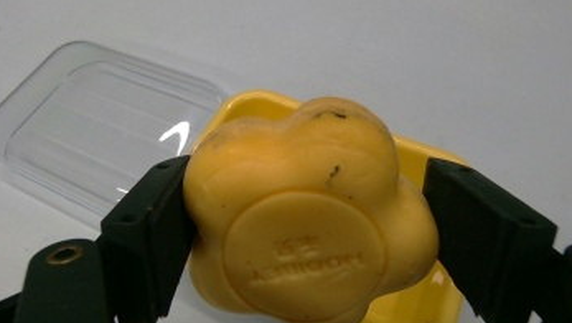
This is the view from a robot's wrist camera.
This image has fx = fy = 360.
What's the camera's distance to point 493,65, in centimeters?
Somewhere near 23.2 cm.
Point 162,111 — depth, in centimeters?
Estimated at 22.7 cm.
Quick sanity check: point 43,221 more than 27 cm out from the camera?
No.
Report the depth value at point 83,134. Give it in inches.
Looks like 8.7 in.
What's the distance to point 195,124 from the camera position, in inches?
That's 8.7 in.
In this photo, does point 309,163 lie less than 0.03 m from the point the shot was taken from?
No.
